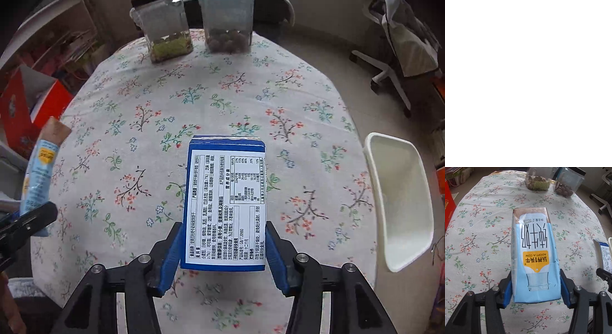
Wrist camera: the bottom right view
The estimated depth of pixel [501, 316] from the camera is 14.9 cm.
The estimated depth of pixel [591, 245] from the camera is 26.3 cm.
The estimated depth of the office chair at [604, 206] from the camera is 81.2 cm.
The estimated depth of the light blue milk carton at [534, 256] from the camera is 8.7 cm.
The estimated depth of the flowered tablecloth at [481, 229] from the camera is 20.9 cm.
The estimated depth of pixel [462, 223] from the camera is 20.4 cm.
